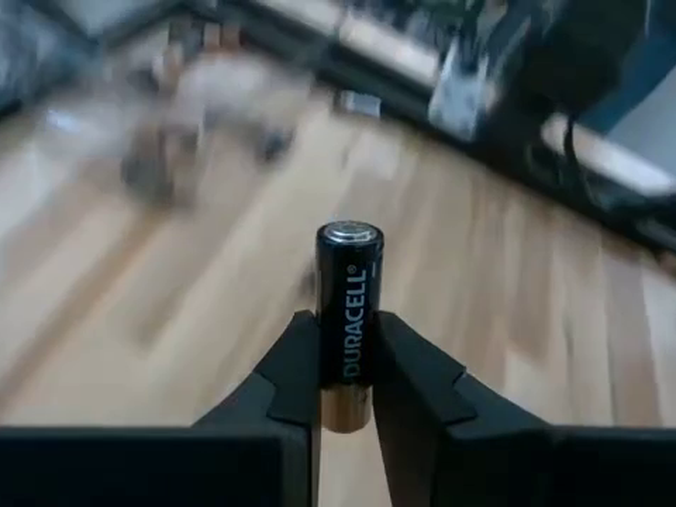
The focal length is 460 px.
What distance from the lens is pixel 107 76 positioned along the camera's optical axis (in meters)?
0.38

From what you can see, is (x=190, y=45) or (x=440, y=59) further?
(x=440, y=59)

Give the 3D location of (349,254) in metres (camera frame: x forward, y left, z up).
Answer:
(0.091, -0.002, 0.000)

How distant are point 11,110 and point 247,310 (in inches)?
9.27

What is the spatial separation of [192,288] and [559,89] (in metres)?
0.35

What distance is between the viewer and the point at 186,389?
257 mm

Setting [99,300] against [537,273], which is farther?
[537,273]

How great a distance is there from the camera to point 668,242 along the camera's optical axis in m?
0.49

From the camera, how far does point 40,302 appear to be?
25.5cm

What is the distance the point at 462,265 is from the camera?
39.3cm

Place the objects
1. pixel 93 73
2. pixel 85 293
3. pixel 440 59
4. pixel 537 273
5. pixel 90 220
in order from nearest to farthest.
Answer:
pixel 85 293 < pixel 90 220 < pixel 93 73 < pixel 537 273 < pixel 440 59

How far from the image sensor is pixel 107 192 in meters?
0.31

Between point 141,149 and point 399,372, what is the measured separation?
1.080 feet

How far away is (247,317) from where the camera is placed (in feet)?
0.97

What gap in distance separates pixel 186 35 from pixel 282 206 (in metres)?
0.22

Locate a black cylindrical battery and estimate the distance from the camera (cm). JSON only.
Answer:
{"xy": [349, 317], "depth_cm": 9.6}

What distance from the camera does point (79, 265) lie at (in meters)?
0.28

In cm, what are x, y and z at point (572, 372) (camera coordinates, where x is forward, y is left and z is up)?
(36.3, -18.1, -9.3)
